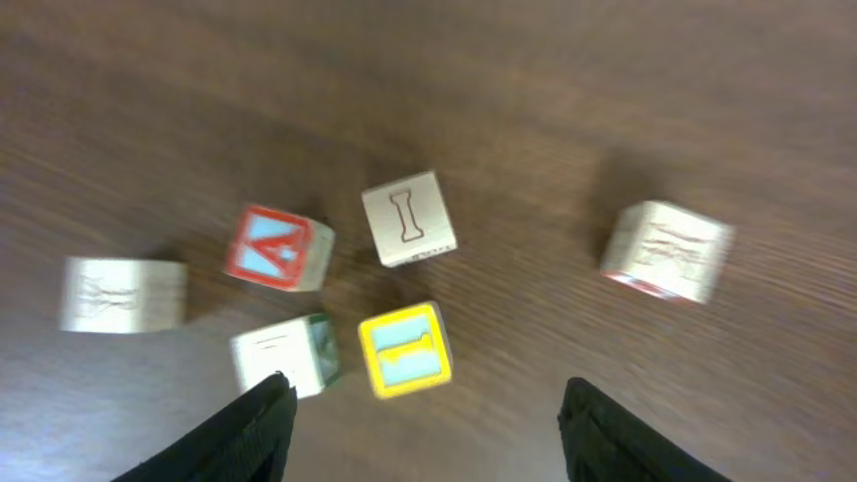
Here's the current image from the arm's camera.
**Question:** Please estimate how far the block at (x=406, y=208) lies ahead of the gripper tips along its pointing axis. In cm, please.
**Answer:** 8.9 centimeters

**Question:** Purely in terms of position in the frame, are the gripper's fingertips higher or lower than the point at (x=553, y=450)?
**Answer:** higher

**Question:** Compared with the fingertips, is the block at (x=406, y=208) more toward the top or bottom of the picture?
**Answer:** top

